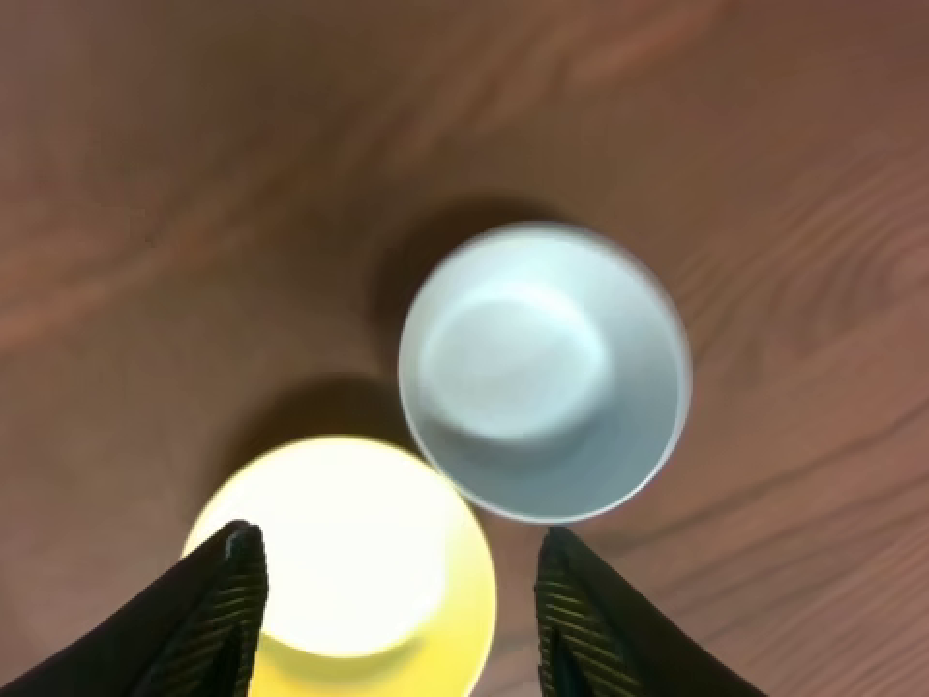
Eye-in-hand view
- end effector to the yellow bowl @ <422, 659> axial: 11 cm
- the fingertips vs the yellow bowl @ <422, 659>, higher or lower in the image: higher
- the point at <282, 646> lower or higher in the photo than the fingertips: lower
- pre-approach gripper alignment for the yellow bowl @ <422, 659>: 1 cm right; 16 cm down
